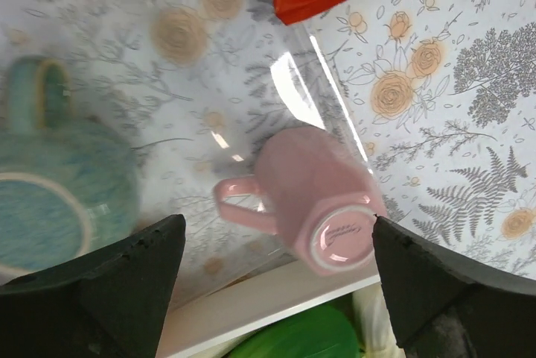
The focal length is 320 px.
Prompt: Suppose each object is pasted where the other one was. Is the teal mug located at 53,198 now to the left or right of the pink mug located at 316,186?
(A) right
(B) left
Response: A

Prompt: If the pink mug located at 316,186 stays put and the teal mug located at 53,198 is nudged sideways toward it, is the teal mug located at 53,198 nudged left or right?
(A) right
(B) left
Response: A

